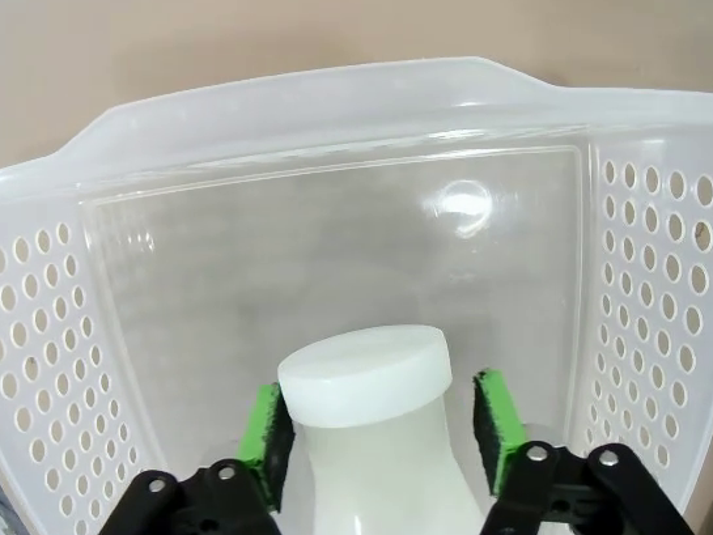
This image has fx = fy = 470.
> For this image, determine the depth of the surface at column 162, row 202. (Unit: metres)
approximately 0.154 metres
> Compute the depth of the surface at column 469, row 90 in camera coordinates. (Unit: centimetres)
approximately 7.7 centimetres
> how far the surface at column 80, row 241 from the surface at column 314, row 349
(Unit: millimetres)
approximately 94 millimetres
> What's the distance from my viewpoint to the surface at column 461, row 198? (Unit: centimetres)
approximately 15.6 centimetres
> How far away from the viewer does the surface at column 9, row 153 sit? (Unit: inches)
approximately 5.8 inches
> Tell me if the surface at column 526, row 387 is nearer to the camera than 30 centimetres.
yes
